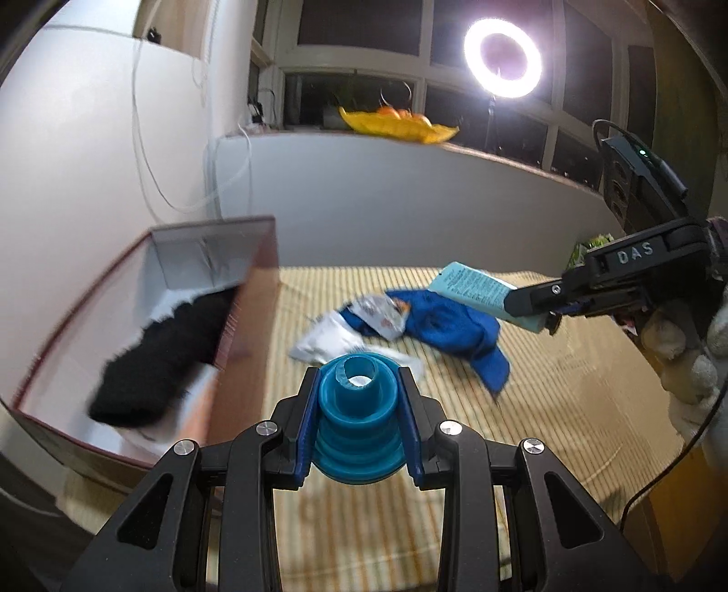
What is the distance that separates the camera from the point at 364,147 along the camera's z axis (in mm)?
567

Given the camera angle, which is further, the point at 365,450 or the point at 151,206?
the point at 151,206

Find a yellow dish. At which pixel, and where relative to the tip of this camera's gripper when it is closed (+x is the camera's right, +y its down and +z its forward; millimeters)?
(396, 123), offset (83, -432, 398)

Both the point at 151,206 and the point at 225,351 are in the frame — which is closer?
the point at 225,351

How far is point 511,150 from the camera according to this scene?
1.278 meters

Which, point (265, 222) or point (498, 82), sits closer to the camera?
point (265, 222)

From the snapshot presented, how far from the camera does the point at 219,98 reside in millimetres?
480

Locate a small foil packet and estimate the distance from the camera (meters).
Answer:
(380, 314), 0.309 meters

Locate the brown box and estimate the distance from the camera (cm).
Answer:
(248, 346), 19.8 cm

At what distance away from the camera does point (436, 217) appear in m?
0.682

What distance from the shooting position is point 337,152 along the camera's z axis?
1.864 feet

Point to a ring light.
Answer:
(503,57)

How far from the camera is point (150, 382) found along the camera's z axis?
146 mm

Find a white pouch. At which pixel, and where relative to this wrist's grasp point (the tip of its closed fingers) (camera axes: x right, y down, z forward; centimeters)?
[319,339], offset (-4.1, 0.3, 15.4)

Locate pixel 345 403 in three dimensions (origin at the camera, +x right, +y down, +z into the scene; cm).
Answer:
(-0.5, 3.6, 9.5)

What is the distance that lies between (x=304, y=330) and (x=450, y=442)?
0.260 meters

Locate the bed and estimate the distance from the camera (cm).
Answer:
(569, 387), 25.8 cm

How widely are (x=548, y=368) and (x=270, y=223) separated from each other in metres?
0.391

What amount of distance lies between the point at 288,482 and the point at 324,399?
3.8 centimetres

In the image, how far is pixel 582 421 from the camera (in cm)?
21.6

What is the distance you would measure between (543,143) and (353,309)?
5.823 feet

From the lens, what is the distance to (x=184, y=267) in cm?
34.4

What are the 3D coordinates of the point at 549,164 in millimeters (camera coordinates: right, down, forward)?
(1196, -867, 1303)
